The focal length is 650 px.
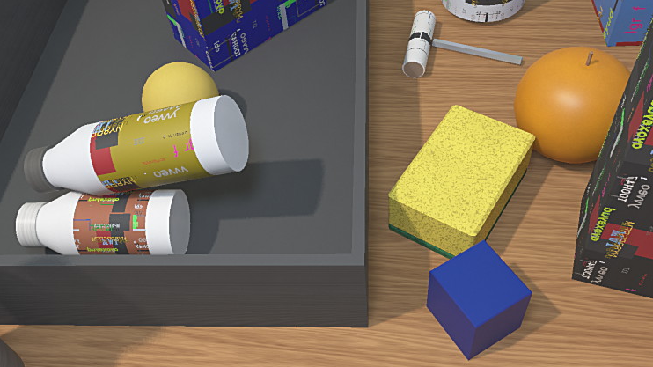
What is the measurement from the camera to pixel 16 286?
1.227 ft

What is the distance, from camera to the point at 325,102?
513 millimetres

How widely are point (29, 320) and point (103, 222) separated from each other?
0.261ft

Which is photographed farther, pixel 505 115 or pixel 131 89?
pixel 131 89

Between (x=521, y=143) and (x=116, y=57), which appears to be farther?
(x=116, y=57)

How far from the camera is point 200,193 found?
1.532ft

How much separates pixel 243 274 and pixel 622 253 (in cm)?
21.4

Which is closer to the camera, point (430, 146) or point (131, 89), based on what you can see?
point (430, 146)

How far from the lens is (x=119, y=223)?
0.404 metres

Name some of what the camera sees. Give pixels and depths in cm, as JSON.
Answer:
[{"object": "bottle", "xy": [108, 223], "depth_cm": 40.5}, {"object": "sponge", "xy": [459, 182], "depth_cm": 40.9}]

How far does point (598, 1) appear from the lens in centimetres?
54.8

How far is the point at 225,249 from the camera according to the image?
0.436 meters

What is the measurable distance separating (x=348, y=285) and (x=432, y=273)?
4.9 centimetres

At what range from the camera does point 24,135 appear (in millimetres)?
517

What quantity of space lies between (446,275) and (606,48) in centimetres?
28.3

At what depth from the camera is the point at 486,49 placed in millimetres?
531

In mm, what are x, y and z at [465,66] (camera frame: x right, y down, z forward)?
(114, -96, 530)

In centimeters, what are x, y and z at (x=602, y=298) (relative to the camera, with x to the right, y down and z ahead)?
(16.8, 7.0, 39.7)
